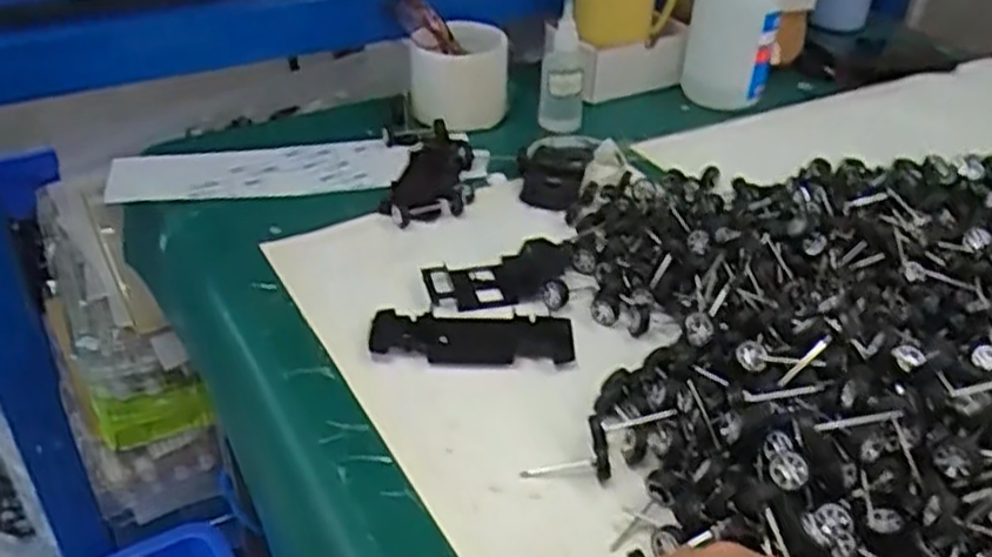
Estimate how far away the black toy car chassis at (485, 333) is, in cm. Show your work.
Opposite edges: (368, 335), (574, 344)
Physical size ≈ 12.9 cm
Size in pixels = √((574 − 368)² + (344 − 335)²) = 206 px
Focal length ≈ 850 px
Depth = focal length × physical size / size in pixels = 850 × 12.9 / 206 = 53.2 cm
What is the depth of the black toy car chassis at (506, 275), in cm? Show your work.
Opposite edges: (420, 272), (565, 272)
Physical size ≈ 9.9 cm
Size in pixels = 565 − 420 = 145 px
Depth = focal length × physical size / size in pixels = 850 × 9.9 / 145 = 58.0 cm
